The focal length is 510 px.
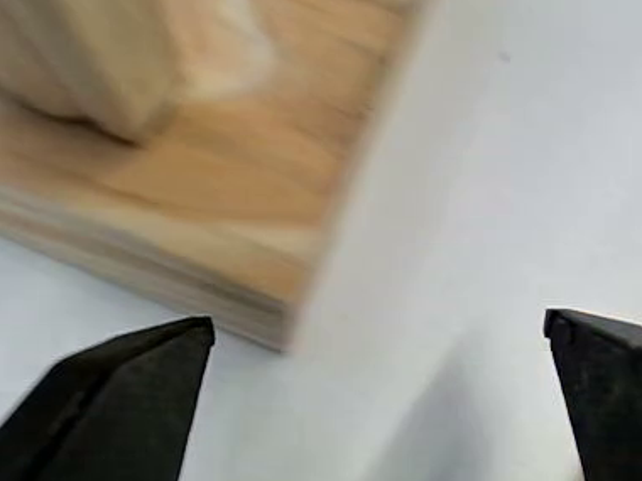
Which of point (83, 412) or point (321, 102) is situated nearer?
point (83, 412)

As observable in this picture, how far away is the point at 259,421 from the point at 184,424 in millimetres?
25

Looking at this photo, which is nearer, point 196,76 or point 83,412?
point 83,412

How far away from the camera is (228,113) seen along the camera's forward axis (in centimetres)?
11.9

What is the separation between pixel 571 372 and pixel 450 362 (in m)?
0.04

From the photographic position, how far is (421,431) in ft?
0.38

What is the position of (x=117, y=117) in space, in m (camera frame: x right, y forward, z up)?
(-0.038, 0.107, 0.023)

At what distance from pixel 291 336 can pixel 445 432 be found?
4.2 cm

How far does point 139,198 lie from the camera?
0.358 feet

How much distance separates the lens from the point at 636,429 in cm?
6.3

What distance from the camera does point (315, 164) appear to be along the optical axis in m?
0.12

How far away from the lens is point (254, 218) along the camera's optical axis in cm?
10.9

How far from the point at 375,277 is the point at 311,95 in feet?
0.15

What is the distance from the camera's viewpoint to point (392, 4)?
0.454 ft

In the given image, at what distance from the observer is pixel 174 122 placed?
117 mm

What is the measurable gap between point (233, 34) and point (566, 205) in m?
0.10

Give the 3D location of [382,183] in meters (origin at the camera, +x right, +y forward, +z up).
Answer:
(0.016, 0.136, 0.015)

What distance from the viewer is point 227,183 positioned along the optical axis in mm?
112

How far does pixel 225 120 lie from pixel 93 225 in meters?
0.03

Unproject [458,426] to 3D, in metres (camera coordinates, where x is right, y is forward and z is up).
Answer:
(0.032, 0.115, -0.044)

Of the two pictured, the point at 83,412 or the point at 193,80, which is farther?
the point at 193,80
